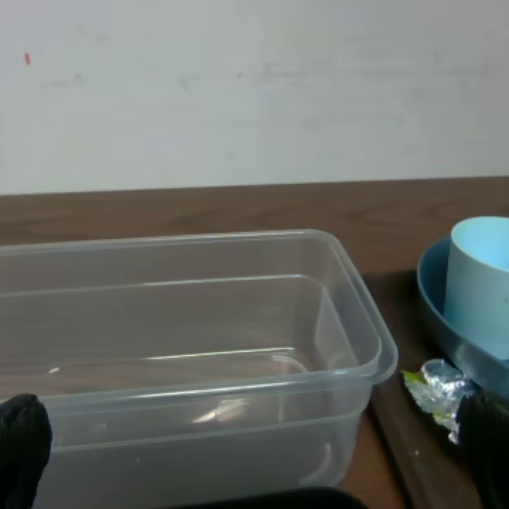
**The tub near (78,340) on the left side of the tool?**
Yes

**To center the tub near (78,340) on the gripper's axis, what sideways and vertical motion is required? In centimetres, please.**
12.1cm left / 12.3cm down

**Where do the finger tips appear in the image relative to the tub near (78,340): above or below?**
Below

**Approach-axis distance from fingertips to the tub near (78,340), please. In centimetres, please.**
19.2cm

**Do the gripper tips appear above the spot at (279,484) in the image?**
Yes

